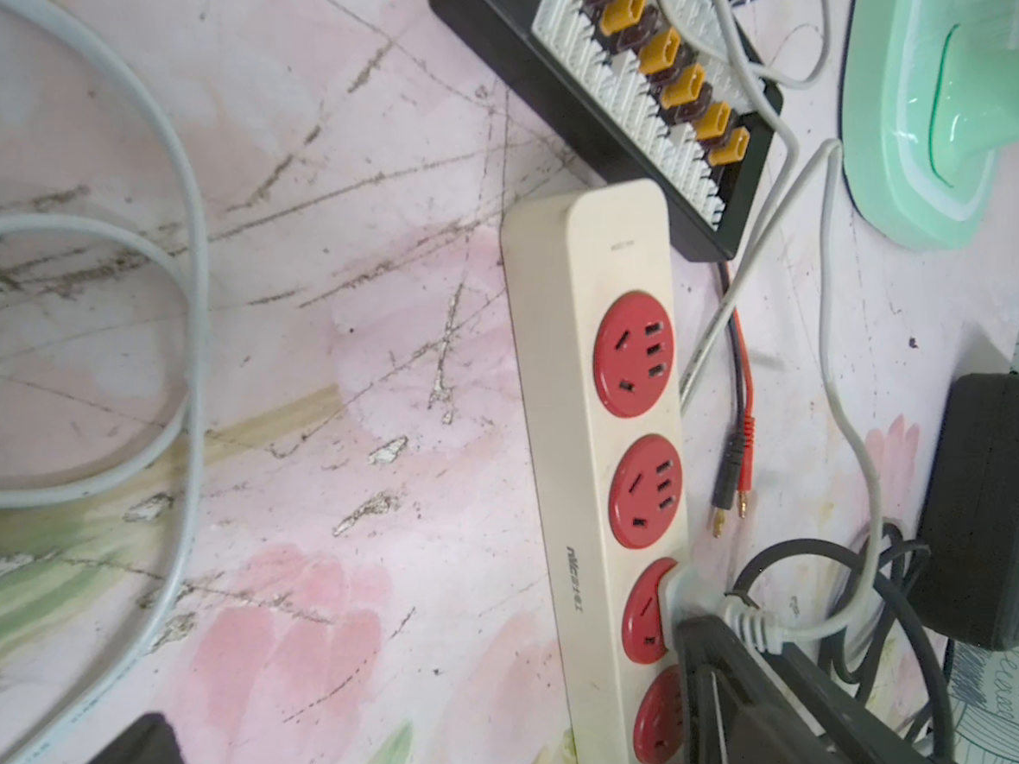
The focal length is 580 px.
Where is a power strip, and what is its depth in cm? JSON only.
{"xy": [586, 246], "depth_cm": 16.6}
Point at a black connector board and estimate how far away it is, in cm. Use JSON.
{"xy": [547, 30], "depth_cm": 16.0}
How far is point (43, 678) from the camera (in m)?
0.128
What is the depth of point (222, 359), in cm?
14.0
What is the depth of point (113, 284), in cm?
12.5
